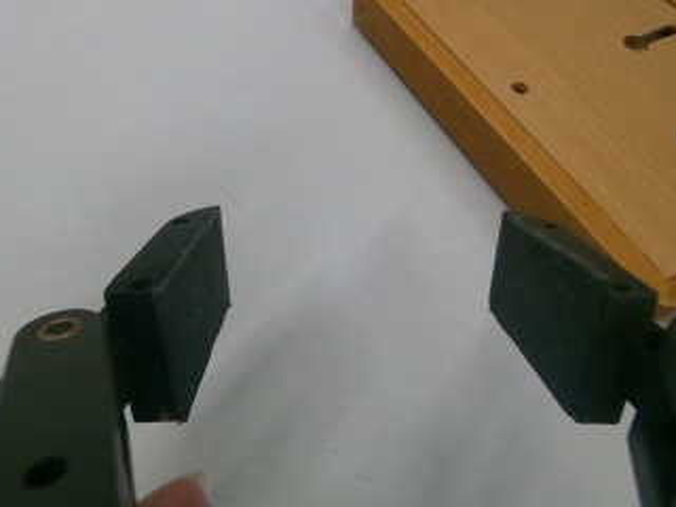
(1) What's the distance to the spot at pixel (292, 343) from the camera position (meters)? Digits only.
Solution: 0.133
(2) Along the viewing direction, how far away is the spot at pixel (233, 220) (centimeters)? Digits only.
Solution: 15.2
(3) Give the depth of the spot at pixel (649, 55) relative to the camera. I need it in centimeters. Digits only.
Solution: 17.0
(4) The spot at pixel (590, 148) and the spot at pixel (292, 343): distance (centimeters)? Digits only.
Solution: 11.1
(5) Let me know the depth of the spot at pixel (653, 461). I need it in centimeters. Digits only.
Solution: 6.7
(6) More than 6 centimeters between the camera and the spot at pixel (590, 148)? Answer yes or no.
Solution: Yes.
